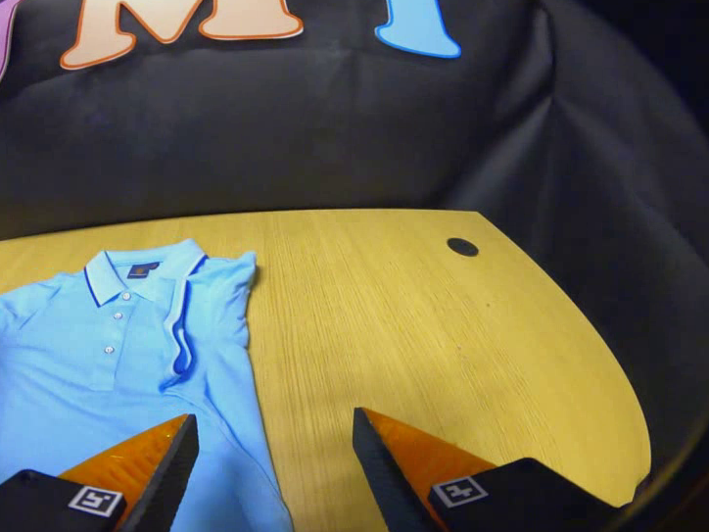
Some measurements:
Prompt: Work out how far the spot at (x=492, y=390) is from the camera's viewpoint. (Unit: m) Return JSON.
Response: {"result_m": 0.262}

Prompt: The spot at (x=20, y=184) from the spot at (x=492, y=390), distance (m)? Return JSON.
Response: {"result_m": 0.745}

Prompt: From where the camera stands, is the spot at (x=136, y=489) or the spot at (x=161, y=457) closer? Return JSON.
Response: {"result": "spot at (x=136, y=489)"}

Prompt: Compute the depth of the spot at (x=441, y=462) in camera coordinates. (Unit: m) Return JSON.
Response: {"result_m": 0.091}

Prompt: Quick one: depth of the spot at (x=20, y=184) (m)? Return JSON.
Response: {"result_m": 0.277}

Prompt: What's the camera depth reading for the spot at (x=276, y=376) (m)? Return JSON.
Response: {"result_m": 0.245}

Prompt: How far is the spot at (x=390, y=455) from me, looking through this camera (m)? Return JSON.
Response: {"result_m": 0.100}

Prompt: How far apart are the spot at (x=161, y=457) and the spot at (x=136, y=489) in real space, point to point (m)? Return JSON.
Response: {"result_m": 0.025}

